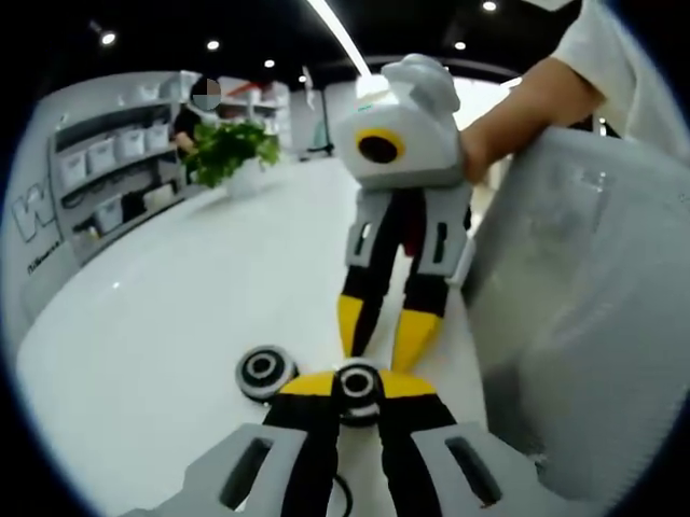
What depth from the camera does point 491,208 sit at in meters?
0.216

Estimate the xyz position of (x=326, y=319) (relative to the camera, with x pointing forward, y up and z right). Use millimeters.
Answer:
(196, -49, -23)

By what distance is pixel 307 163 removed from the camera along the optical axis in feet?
4.752

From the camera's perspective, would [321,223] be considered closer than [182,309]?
No

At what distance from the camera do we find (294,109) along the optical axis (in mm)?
4116

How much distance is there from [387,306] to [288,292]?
4.08 inches

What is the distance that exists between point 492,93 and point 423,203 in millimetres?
5809

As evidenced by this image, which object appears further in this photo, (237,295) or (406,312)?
(237,295)

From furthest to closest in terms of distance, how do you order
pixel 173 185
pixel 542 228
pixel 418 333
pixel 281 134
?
pixel 281 134 > pixel 173 185 > pixel 542 228 > pixel 418 333

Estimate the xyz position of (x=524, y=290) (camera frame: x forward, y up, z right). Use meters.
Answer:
(0.160, -0.023, 0.152)

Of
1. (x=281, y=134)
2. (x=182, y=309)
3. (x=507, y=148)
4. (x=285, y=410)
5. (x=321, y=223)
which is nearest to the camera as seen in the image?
(x=285, y=410)

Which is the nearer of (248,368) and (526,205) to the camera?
(248,368)

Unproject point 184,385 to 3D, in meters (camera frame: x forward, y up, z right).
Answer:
(0.130, -0.099, -0.137)

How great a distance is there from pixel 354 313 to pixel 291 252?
0.626ft

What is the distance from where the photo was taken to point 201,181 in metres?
0.629

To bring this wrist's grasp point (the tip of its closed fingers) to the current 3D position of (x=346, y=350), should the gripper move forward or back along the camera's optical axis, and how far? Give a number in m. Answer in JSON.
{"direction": "forward", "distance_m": 0.033}

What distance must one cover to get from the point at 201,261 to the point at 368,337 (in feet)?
1.013

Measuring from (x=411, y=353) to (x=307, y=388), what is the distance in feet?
0.210

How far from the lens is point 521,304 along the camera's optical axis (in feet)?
0.521

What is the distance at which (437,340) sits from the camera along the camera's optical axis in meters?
0.164

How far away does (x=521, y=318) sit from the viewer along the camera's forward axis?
6.04 inches

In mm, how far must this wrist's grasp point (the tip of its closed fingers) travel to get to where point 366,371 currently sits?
11

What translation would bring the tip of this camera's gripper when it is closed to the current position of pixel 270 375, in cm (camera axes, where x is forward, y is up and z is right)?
(0.9, -1.1, -5.5)

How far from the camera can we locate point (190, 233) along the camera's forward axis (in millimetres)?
458

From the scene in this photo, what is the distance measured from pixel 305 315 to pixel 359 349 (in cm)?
7.0

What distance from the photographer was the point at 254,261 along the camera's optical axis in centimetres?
30.0

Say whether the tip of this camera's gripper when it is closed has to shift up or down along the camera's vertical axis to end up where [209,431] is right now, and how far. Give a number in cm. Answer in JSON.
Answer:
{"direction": "down", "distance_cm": 5.5}
